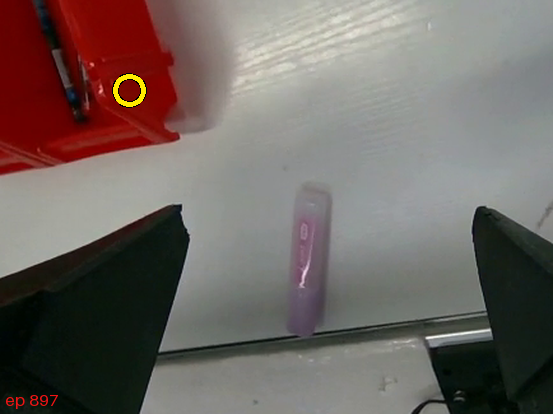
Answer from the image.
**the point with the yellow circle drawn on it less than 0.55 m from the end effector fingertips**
Yes

